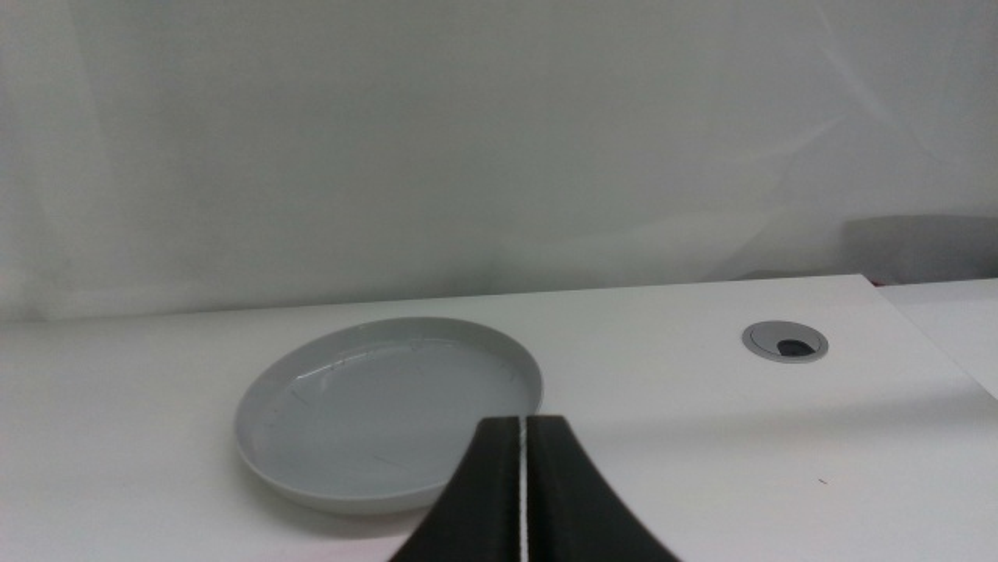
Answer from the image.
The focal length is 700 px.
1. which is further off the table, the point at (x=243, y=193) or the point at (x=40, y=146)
The point at (x=40, y=146)
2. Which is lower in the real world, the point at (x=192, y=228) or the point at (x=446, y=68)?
The point at (x=192, y=228)
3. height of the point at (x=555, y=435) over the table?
19.0 cm
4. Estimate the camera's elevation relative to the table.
25.5 cm
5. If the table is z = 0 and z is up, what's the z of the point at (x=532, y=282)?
0.0 cm
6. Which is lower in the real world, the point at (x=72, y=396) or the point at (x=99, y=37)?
The point at (x=72, y=396)
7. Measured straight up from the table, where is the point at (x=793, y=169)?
8.9 cm
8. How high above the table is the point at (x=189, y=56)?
20.9 cm
